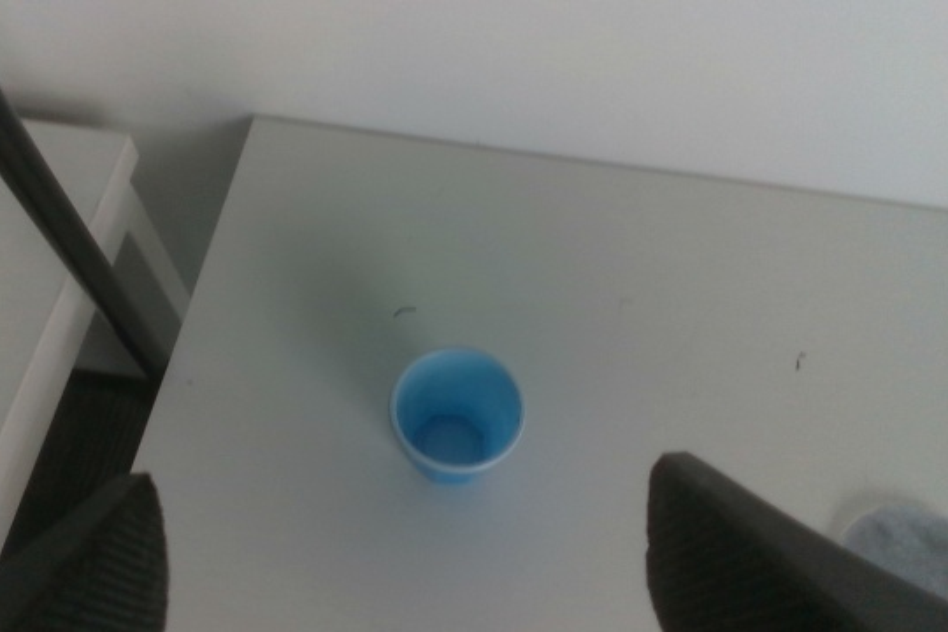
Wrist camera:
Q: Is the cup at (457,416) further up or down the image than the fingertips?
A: up
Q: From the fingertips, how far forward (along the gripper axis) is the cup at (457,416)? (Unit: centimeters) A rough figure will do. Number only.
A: 35
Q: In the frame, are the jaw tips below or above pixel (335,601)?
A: above
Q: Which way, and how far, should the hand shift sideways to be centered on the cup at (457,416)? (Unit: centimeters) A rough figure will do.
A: 4 to the right
